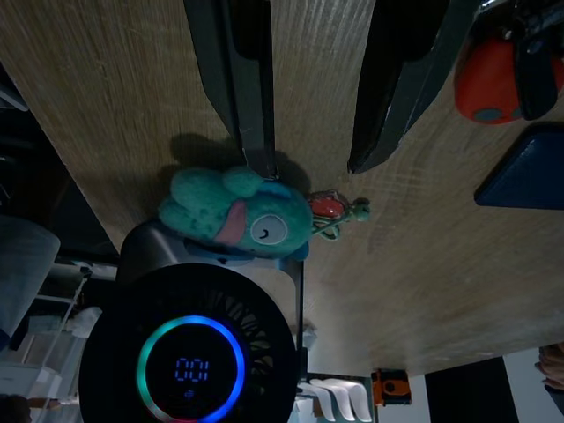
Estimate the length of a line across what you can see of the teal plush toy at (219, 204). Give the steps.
Real span ≈ 9.4 cm
Edge pixels: (170, 193), (311, 225)
Apparent span = √((311 − 170)² + (225 − 193)²) = 145 px
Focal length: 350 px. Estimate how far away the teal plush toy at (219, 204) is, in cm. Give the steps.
Distance from the camera = focal length × real span / apparent span = 350 × 9.4 / 145 = 22.7 cm
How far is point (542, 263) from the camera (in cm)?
34.4
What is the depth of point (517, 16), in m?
0.137
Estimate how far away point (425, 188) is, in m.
0.252
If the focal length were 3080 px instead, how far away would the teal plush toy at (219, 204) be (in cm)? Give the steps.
Distance from the camera = focal length × real span / apparent span = 3080 × 9.4 / 145 = 199.7 cm
